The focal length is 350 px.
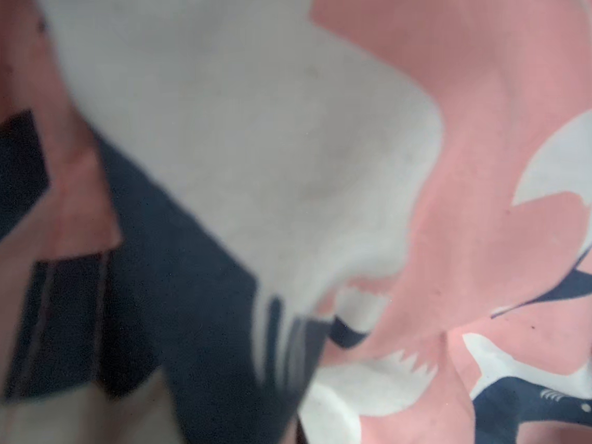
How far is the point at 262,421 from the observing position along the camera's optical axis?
0.066 m

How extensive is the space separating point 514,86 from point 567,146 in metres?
0.025

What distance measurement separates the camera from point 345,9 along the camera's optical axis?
65mm

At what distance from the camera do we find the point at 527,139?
0.278 feet

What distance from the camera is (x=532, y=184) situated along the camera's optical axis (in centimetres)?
9.2

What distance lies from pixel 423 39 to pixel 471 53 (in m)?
0.011

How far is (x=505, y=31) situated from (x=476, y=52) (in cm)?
1.0

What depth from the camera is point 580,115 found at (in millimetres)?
92

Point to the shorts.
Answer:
(448, 221)

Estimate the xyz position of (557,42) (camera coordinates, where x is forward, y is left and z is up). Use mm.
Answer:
(83, -58, 38)

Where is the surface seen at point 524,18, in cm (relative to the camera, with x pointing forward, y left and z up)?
(7.8, -4.8, 4.1)

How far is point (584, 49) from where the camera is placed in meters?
0.089

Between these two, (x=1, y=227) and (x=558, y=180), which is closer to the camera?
(x=1, y=227)

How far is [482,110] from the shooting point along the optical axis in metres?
0.074

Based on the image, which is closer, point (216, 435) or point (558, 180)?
point (216, 435)

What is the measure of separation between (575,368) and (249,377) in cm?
16.0

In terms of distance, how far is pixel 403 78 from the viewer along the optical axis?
0.068 meters
